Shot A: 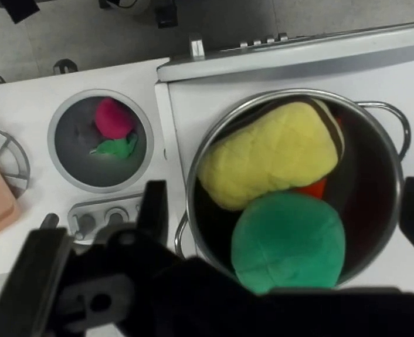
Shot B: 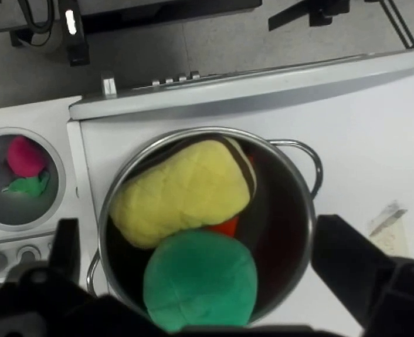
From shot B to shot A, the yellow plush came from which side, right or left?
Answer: left
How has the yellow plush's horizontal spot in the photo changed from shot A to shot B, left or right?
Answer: left
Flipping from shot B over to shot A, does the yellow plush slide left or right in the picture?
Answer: right
